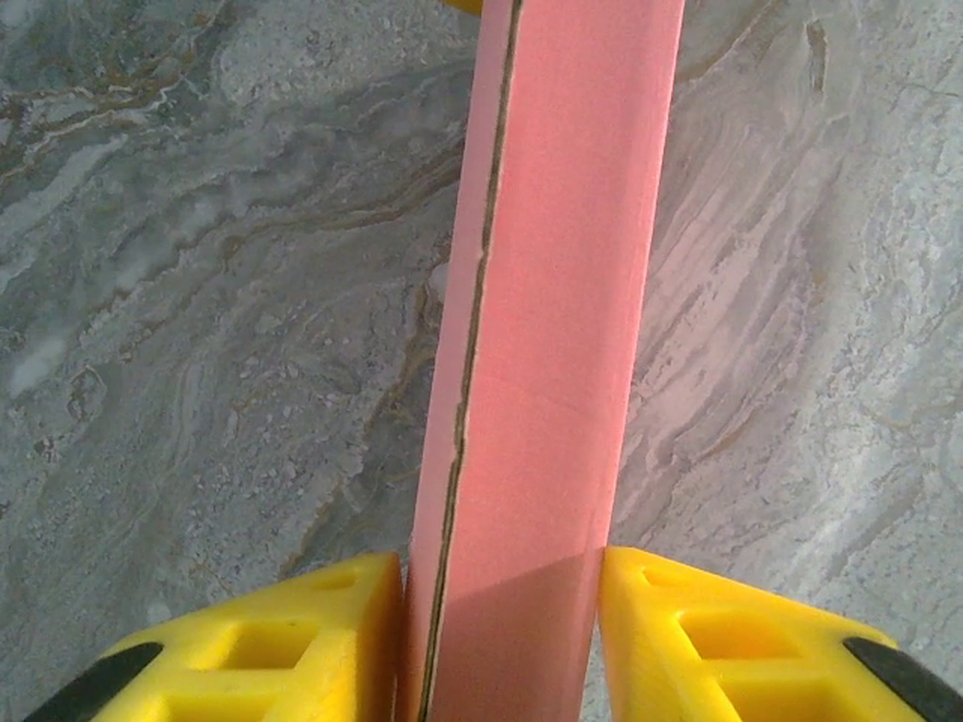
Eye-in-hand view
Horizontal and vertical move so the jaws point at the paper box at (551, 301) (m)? right 0.007 meters, then up 0.044 meters
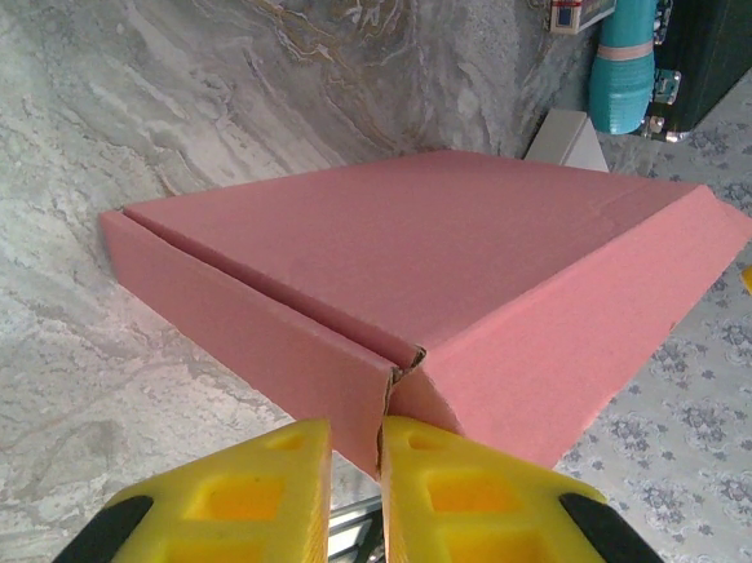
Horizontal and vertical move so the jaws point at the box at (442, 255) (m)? right 0.024 meters, then up 0.013 meters
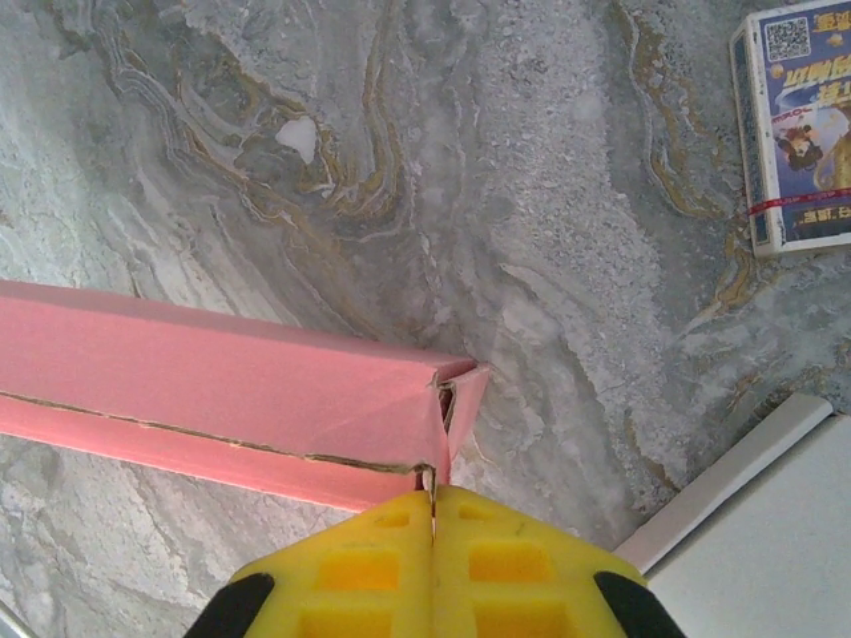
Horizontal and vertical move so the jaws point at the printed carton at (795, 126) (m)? right 0.133 meters, then up 0.056 meters
